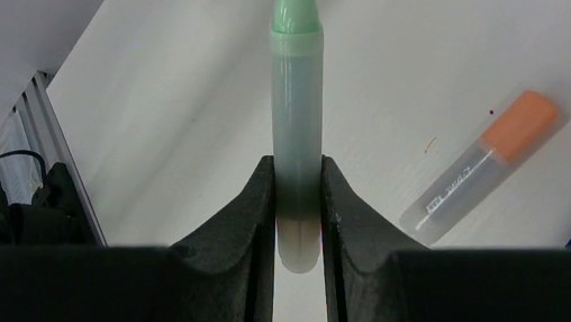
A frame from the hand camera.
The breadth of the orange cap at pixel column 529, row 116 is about 1.0 inches.
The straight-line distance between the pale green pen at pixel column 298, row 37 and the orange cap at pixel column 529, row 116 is 7.9 inches.
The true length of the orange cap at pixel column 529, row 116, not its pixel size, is 1.7 inches.
